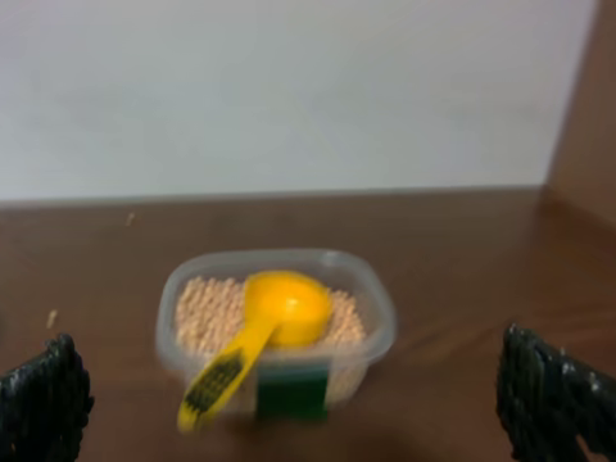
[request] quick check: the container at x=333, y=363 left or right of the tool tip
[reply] right
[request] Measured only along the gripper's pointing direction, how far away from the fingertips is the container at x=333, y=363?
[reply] 0.12 meters
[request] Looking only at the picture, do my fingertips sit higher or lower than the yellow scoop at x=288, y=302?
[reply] lower
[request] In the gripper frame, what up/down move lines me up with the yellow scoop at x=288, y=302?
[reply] down by 0.10 meters
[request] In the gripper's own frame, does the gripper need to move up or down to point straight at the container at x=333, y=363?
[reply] down
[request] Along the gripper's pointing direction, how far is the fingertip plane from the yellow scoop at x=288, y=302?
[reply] 0.18 meters
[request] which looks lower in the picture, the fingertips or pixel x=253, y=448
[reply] pixel x=253, y=448
